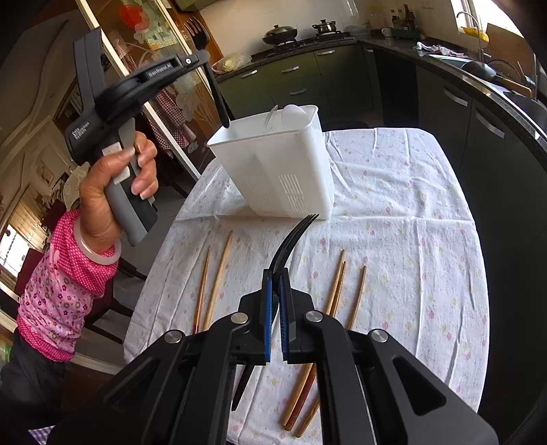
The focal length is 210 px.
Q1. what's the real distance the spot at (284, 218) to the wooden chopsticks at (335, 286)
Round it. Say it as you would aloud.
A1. Fourteen centimetres

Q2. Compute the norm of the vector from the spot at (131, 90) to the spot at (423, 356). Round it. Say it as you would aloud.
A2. Thirty-seven centimetres

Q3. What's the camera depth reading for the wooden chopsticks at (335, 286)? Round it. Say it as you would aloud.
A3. Twenty-four centimetres

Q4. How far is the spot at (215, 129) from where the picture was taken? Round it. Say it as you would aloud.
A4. One hundred fifty-two centimetres

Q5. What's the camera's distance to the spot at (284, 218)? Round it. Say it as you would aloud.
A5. Thirty-five centimetres

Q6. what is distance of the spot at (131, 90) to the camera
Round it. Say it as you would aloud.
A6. Eleven centimetres

